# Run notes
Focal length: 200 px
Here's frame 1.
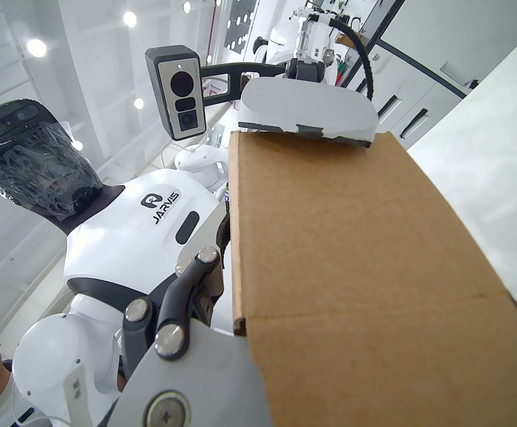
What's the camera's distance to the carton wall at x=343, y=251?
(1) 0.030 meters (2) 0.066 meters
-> 2
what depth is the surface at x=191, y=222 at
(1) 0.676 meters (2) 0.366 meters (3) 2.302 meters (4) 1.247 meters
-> 2
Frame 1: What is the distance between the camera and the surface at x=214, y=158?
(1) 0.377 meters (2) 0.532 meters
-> 2
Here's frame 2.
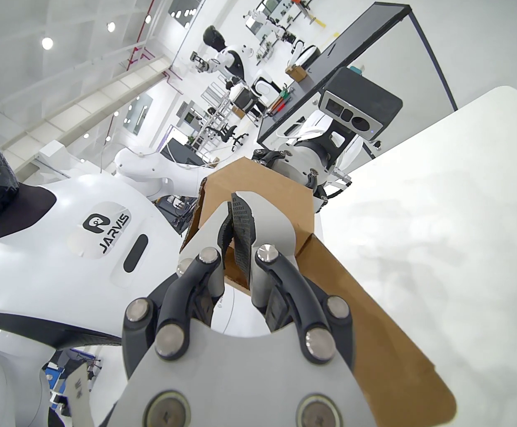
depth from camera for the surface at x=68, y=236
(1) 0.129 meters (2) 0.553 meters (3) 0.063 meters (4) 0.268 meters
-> 4
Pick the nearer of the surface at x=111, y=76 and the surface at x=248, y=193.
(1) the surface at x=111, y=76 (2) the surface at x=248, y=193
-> 2
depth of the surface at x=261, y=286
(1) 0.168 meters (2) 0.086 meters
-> 2
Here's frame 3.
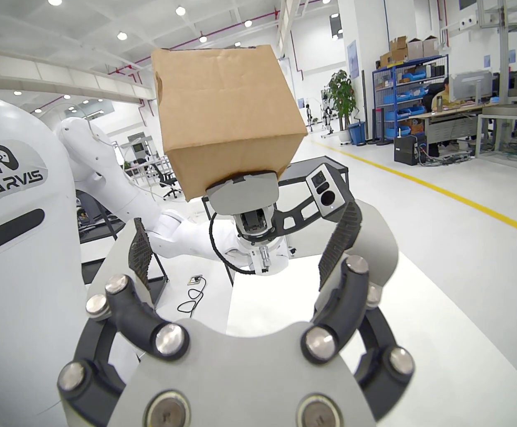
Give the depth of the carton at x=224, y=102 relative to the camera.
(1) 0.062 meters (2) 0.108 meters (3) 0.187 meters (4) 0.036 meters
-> 2
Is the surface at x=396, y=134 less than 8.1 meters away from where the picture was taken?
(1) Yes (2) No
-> 1
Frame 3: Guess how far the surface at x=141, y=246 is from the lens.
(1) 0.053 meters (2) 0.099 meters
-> 2
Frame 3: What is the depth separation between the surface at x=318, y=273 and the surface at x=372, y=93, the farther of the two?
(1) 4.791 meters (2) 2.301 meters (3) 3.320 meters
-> 3
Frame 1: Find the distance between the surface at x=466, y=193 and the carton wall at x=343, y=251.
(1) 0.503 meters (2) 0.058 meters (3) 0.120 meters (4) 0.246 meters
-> 1
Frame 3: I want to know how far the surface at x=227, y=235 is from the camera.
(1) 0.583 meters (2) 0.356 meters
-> 2
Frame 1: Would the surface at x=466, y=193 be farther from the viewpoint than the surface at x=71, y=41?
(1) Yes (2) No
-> 2
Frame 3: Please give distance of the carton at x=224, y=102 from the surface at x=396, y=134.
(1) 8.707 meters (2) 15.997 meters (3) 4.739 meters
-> 3
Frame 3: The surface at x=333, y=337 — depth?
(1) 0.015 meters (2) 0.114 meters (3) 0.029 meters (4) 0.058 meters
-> 4
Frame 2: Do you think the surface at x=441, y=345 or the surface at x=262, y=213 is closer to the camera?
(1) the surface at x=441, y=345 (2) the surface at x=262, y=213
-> 2
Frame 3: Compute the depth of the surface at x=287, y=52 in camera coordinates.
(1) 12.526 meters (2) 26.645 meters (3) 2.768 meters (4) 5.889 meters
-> 4
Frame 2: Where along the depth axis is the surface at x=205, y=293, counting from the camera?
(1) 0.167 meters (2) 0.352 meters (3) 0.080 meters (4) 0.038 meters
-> 3
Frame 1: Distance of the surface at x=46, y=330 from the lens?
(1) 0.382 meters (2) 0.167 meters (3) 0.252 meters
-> 3
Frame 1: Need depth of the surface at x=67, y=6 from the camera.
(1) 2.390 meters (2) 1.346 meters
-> 1
